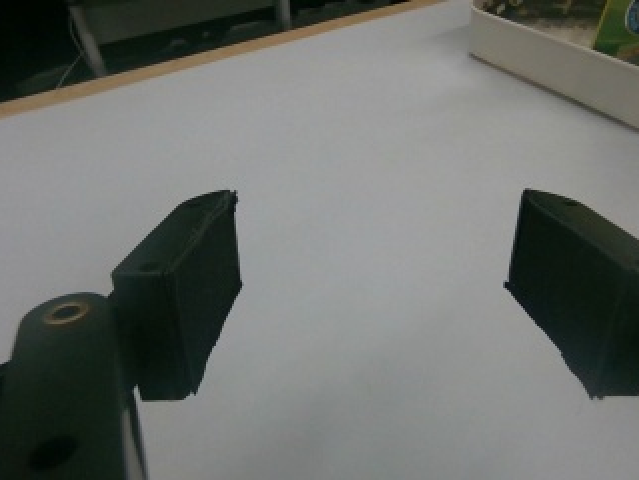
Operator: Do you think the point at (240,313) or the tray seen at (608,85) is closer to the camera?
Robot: point at (240,313)
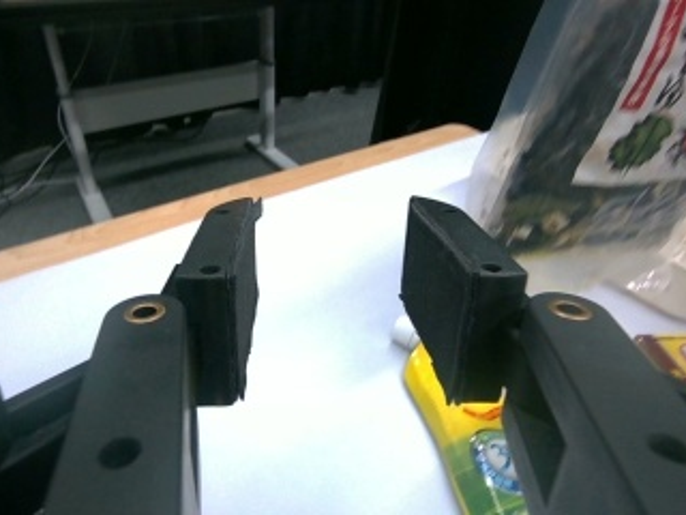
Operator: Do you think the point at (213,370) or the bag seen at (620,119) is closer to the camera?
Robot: point at (213,370)
